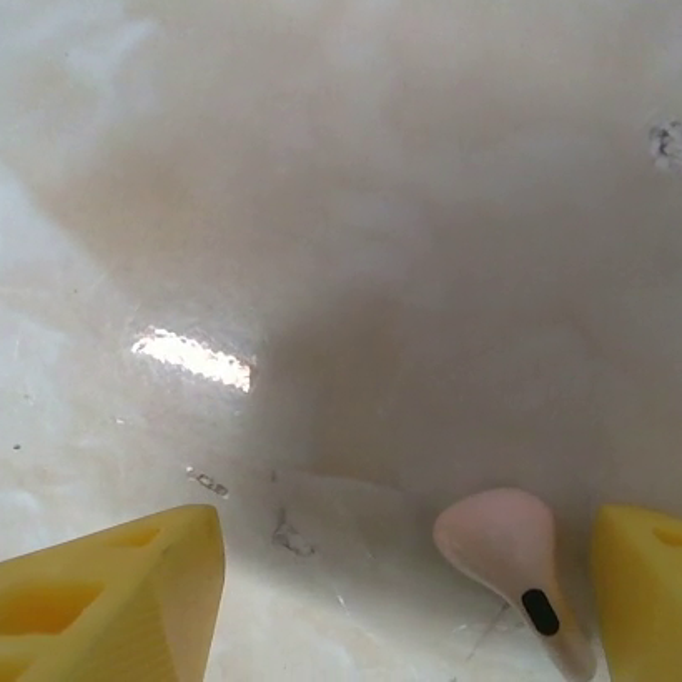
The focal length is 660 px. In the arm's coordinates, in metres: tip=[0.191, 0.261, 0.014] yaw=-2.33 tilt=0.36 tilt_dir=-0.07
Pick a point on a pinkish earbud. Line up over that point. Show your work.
Pinkish earbud: at (503, 548)
Spot straight below the gripper: (415, 516)
Error right in the image ≈ 0.014 m
Error up in the image ≈ -0.002 m
Image right, in the arm's axes = (cos(yaw), sin(yaw)) = (cos(-2.33), sin(-2.33)) = (-0.688, -0.725)
Image up, in the arm's axes = (-sin(yaw), cos(yaw)) = (0.725, -0.688)
Move = error right * image right + error up * image up = 0.014 * (-0.688, -0.725) + (-0.002) * (0.725, -0.688) = (-0.011, -0.009) m
Goal = tip + move = (0.191, 0.261) + (-0.011, -0.009) = (0.180, 0.252) m
Distance to move = sqrt((-0.011)^2 + (-0.009)^2) = 0.014 m
Lined up to begin with (within 0.02 m)? 0.014 < 0.02, so yes
